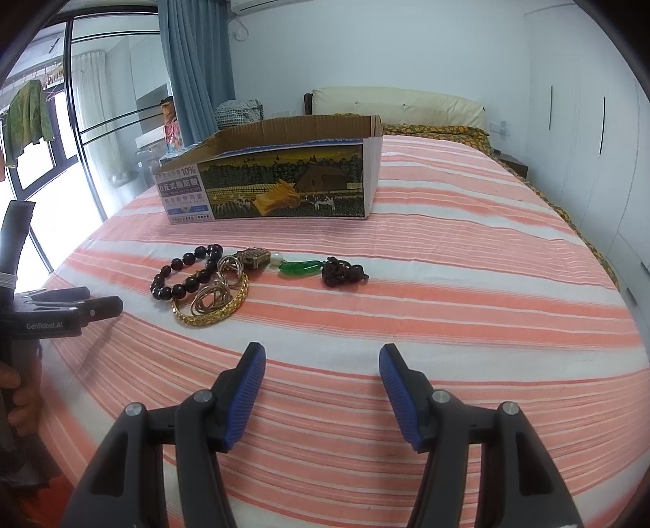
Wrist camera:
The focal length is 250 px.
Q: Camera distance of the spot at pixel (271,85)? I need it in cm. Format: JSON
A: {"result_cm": 197.2}
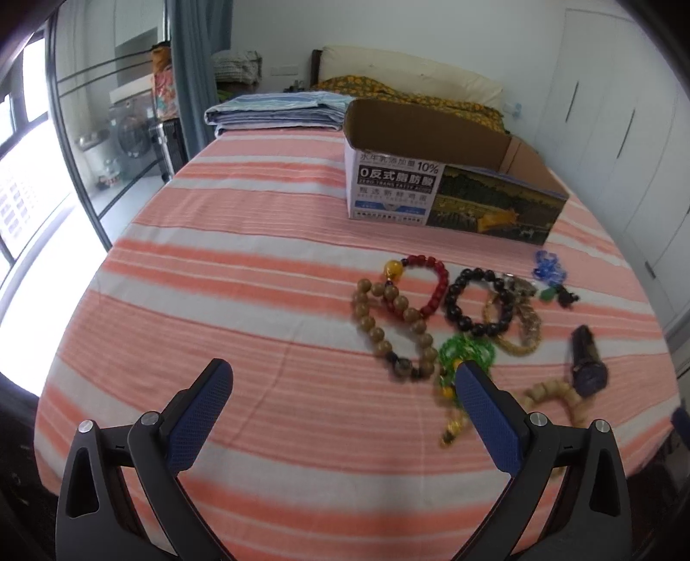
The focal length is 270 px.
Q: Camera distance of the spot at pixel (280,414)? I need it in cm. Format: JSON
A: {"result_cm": 15.0}
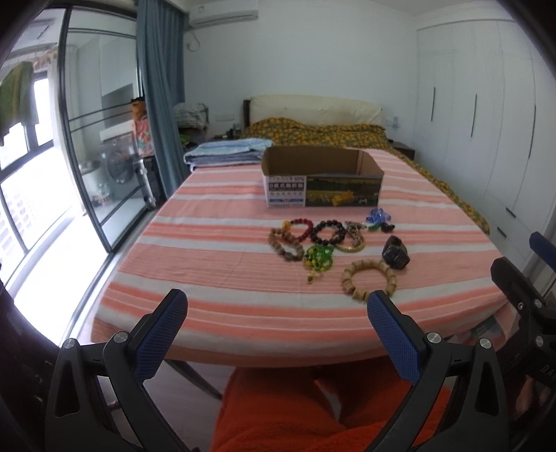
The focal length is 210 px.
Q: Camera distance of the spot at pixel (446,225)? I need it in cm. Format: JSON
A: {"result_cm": 42.2}
